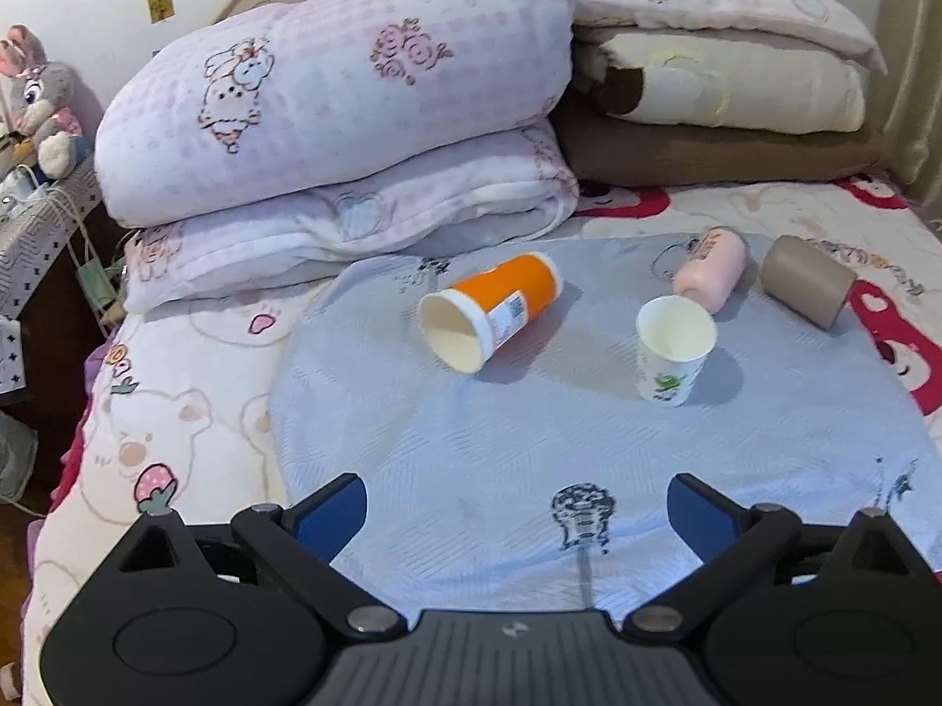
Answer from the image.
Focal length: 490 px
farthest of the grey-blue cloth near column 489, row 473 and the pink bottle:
the pink bottle
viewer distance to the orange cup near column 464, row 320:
431 millimeters
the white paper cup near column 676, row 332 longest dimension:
96 millimeters
